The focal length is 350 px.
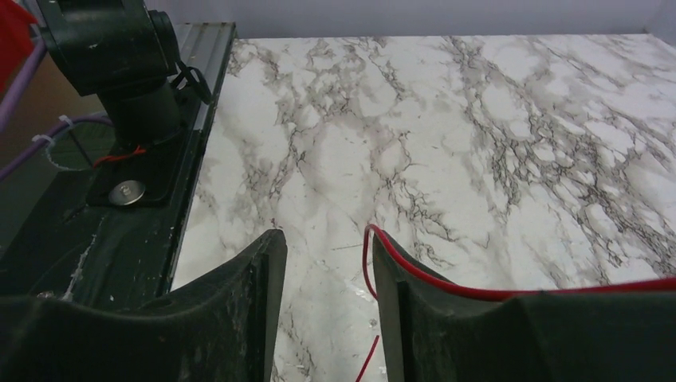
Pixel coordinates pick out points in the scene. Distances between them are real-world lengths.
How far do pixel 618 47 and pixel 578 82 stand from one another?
0.540 ft

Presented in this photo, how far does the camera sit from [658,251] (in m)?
0.287

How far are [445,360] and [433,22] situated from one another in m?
0.633

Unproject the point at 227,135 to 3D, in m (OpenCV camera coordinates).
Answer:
(-0.122, -0.062, 0.375)

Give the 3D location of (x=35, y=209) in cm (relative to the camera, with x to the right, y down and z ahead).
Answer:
(-26.4, 1.4, 29.6)

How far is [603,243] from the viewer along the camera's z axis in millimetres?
291

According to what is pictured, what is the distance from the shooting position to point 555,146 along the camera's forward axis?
1.234 ft

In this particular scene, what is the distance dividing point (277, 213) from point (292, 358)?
0.403ft

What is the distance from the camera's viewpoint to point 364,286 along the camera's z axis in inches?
10.20

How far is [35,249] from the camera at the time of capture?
10.61 inches

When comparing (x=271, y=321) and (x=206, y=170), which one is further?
(x=206, y=170)

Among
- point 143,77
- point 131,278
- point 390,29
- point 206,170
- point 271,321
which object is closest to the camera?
point 271,321

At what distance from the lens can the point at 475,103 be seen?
0.427 meters

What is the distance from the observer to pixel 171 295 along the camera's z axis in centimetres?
8.0

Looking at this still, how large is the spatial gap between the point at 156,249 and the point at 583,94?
0.529 m

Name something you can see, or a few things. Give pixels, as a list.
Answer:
- loose red wire (478, 293)

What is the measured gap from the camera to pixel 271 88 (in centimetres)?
44.0
